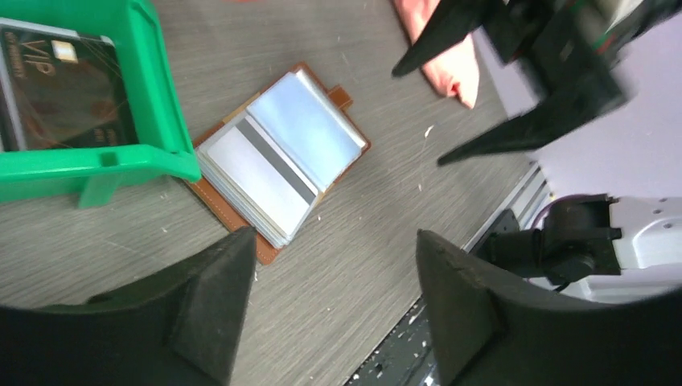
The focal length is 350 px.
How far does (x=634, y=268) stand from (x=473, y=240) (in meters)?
0.167

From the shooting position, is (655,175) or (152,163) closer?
(152,163)

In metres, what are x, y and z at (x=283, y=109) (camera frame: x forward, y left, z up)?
(0.291, 0.048, 0.072)

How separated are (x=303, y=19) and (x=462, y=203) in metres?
0.300

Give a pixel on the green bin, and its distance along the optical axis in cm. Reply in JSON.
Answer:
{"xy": [169, 104], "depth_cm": 21.4}

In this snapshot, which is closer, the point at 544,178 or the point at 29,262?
the point at 29,262

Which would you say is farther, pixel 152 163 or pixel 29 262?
pixel 29 262

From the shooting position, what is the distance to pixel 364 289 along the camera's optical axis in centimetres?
32.2

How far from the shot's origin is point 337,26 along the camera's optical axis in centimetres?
39.2

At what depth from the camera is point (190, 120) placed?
0.255 meters

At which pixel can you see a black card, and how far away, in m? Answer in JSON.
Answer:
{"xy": [60, 88], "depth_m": 0.189}

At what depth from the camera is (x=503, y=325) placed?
0.235 ft

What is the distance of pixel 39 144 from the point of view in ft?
0.579

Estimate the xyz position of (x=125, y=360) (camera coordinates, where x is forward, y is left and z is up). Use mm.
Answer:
(61, 38, -29)

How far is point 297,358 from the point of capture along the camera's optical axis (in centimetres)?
26.3

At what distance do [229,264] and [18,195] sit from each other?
14.2 cm

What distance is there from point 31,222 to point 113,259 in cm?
4.4

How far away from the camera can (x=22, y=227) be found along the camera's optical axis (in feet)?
0.597

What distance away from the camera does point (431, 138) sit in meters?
0.459
